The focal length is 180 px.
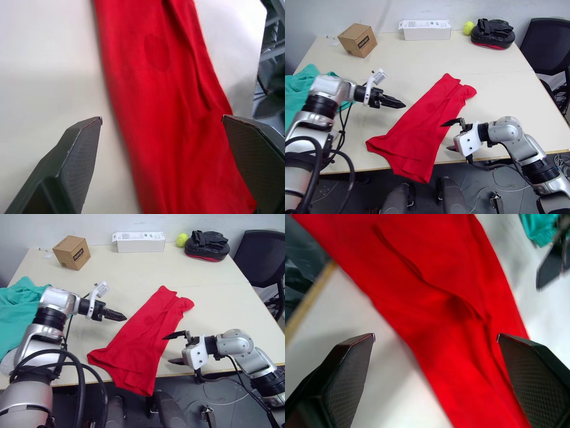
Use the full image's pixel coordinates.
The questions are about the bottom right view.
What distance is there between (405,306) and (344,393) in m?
0.08

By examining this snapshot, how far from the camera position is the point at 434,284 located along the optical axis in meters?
0.15

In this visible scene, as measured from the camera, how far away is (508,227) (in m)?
0.31

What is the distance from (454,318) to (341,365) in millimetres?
116

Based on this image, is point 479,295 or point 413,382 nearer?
point 413,382

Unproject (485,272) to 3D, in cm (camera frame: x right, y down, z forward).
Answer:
(7.1, -6.0, 21.4)

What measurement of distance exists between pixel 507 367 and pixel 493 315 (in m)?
0.11

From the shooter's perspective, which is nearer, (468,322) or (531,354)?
(531,354)

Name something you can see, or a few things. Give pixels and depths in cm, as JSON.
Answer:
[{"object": "shirt", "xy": [441, 299], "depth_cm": 15.4}]

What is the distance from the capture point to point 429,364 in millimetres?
140

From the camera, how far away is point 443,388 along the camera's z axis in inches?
5.68

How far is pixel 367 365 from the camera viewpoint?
0.09m

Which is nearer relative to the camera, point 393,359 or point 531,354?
point 531,354

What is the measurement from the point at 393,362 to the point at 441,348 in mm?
42

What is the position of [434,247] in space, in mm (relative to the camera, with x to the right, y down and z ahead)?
(7, -69, 164)

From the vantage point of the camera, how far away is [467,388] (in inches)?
6.09

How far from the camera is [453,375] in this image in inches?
5.89

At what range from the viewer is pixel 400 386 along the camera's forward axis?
0.417 ft
